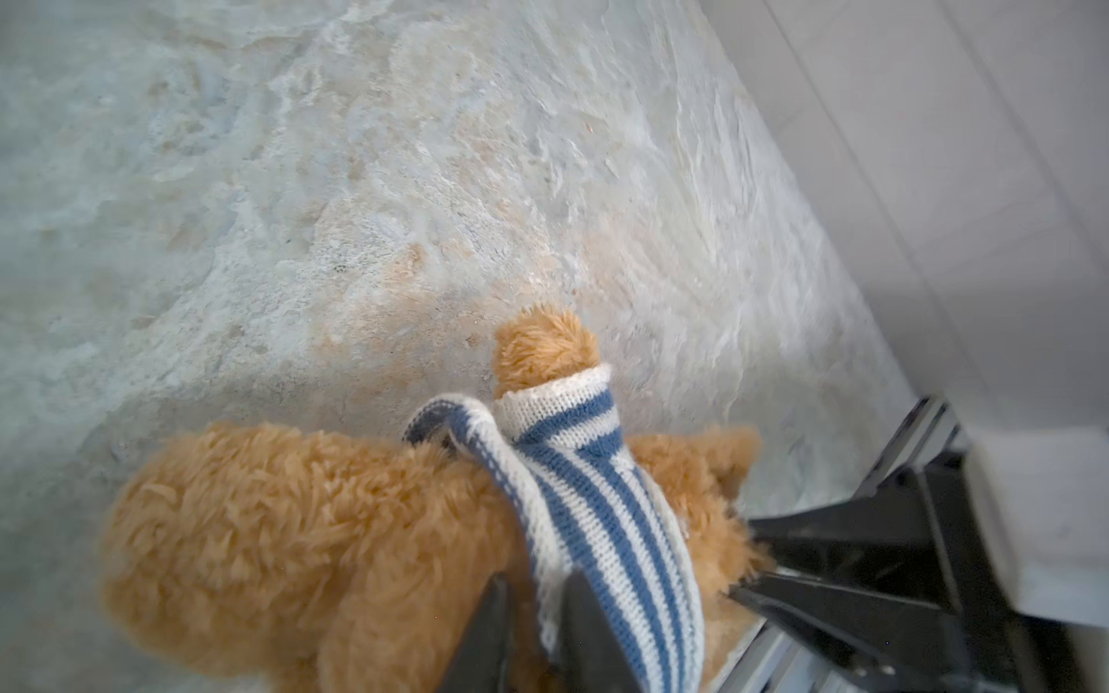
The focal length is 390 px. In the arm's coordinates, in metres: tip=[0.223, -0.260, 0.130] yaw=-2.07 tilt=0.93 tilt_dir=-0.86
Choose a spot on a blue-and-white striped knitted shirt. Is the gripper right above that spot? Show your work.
Blue-and-white striped knitted shirt: at (598, 521)
Where the gripper would land: (531, 593)
Gap right in the picture ≈ 0.016 m
Gap up in the picture ≈ 0.015 m
Picture right, in the arm's axes = (cos(yaw), sin(yaw)) = (cos(-2.07), sin(-2.07)) = (-0.479, -0.878)
Picture up, in the arm's axes = (-sin(yaw), cos(yaw)) = (0.878, -0.479)
Move = gap right × picture right + gap up × picture up = 0.016 × (-0.479, -0.878) + 0.015 × (0.878, -0.479) = (0.006, -0.021) m
Goal = tip + move = (0.223, -0.260) + (0.006, -0.021) = (0.229, -0.281) m
Length of the move = √(0.006² + (-0.021)²) = 0.022 m
Lined up (within 0.02 m)? 0.022 ≥ 0.02, so no
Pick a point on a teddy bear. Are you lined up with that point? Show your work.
Teddy bear: at (302, 559)
Where the gripper would land: (531, 593)
Gap right in the picture ≈ -0.052 m
Gap up in the picture ≈ 0.007 m
Picture right, in the arm's axes = (cos(yaw), sin(yaw)) = (cos(-2.07), sin(-2.07)) = (-0.479, -0.878)
Picture up, in the arm's axes = (-sin(yaw), cos(yaw)) = (0.878, -0.479)
Move = gap right × picture right + gap up × picture up = -0.052 × (-0.479, -0.878) + 0.007 × (0.878, -0.479) = (0.031, 0.042) m
Goal = tip + move = (0.223, -0.260) + (0.031, 0.042) = (0.254, -0.218) m
Length of the move = √(0.031² + 0.042²) = 0.052 m
Lined up (within 0.02 m)? 0.052 ≥ 0.02, so no
